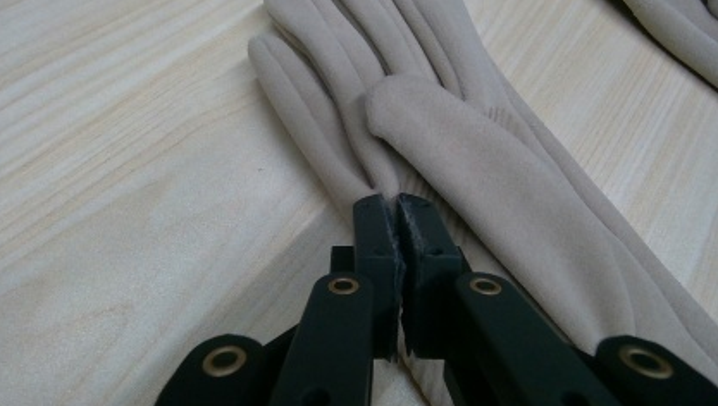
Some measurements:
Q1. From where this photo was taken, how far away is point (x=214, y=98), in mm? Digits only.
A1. 127

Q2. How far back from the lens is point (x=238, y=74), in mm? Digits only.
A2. 132

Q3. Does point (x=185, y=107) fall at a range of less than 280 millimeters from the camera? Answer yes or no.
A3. Yes

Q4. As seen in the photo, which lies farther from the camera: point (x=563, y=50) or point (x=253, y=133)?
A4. point (x=563, y=50)

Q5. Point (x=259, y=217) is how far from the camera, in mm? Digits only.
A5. 116

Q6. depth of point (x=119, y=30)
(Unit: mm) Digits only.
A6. 131

